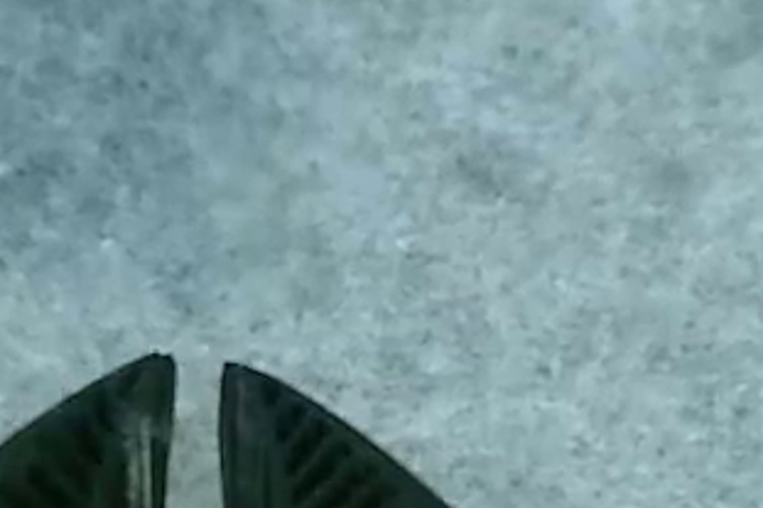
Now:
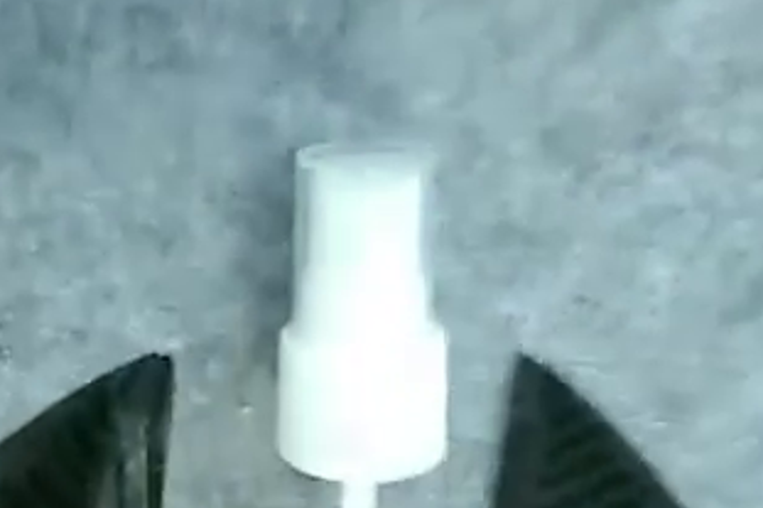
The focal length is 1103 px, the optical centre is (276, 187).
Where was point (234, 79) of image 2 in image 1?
out of view
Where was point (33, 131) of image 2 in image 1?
out of view
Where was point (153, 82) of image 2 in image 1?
out of view
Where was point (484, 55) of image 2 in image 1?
out of view
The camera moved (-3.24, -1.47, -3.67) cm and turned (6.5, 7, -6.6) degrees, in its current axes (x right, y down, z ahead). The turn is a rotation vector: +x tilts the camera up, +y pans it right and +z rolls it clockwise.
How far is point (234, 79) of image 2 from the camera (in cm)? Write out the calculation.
In image 1: out of view, so can't triangulate
Depth ≈ 14.6 cm
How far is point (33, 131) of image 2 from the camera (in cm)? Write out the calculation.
In image 1: out of view, so can't triangulate
Depth ≈ 14.8 cm
